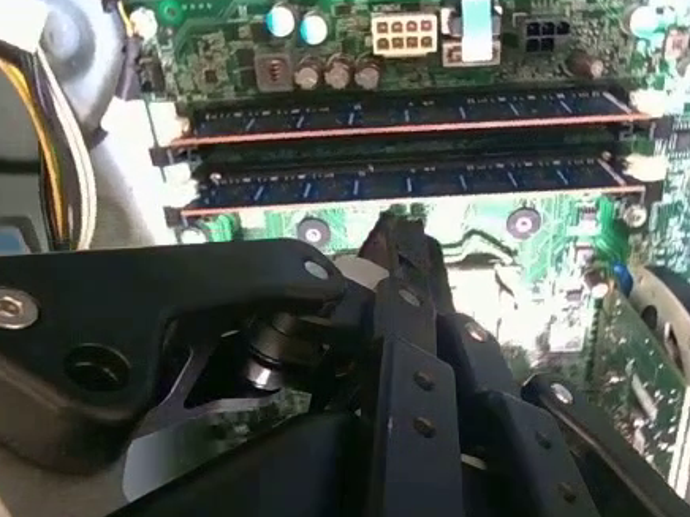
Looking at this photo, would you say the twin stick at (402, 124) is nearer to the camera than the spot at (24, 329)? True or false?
False.
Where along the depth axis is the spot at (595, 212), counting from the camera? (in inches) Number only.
8
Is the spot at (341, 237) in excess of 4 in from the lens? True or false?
True.
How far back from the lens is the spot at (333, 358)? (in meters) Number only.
0.11
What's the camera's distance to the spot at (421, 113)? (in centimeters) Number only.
18
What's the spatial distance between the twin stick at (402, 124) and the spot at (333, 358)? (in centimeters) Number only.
9
